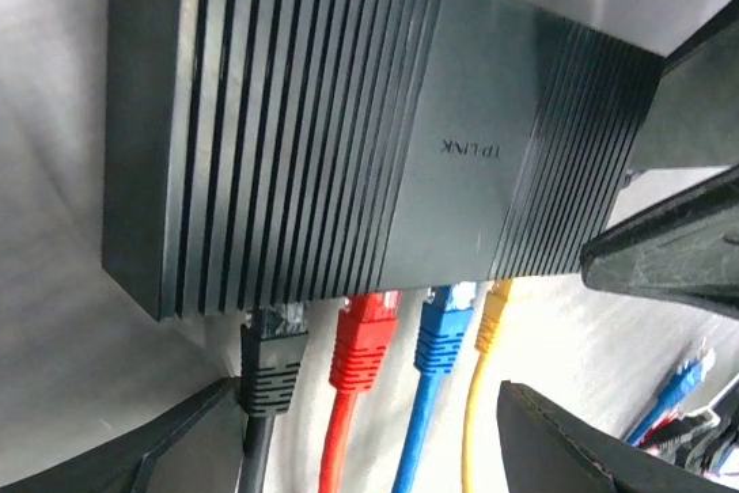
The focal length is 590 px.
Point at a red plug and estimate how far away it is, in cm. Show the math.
Position in the image: (366, 325)
Edge pixels: (337, 337), (389, 344)
Size in pixels = √((389 − 337)² + (344 − 337)²) = 52 px
True size ≈ 1.4 cm
Depth = focal length × true size / size in pixels = 590 × 1.4 / 52 = 15.9 cm
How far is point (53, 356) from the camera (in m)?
0.116
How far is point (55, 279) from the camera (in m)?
0.110
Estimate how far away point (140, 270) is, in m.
0.101
